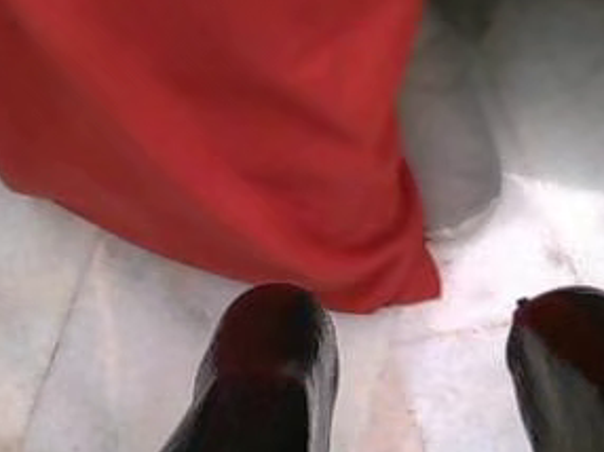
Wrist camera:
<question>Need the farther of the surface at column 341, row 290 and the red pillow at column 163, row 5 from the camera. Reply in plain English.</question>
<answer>Comparing the surface at column 341, row 290 with the red pillow at column 163, row 5, the object at greater depth is the surface at column 341, row 290.</answer>
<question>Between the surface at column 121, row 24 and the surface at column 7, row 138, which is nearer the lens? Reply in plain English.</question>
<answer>Depth-wise, of the surface at column 7, row 138 and the surface at column 121, row 24, the nearer is the surface at column 121, row 24.</answer>
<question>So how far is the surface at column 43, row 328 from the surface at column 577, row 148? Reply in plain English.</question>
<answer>Measured point to point, the surface at column 43, row 328 and the surface at column 577, row 148 are 46.0 cm apart.</answer>
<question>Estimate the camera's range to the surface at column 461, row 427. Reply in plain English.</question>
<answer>From the lens, the surface at column 461, row 427 is about 62.8 cm away.</answer>
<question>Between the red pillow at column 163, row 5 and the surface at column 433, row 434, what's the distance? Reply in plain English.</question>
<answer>The direct distance between the red pillow at column 163, row 5 and the surface at column 433, row 434 works out to 42.2 cm.</answer>
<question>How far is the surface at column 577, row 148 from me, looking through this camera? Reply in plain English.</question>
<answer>The surface at column 577, row 148 appears at a camera distance of 63.9 cm.</answer>
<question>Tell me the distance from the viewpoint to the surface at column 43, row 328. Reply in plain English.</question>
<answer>The camera sees the surface at column 43, row 328 at a depth of 72.7 cm.</answer>
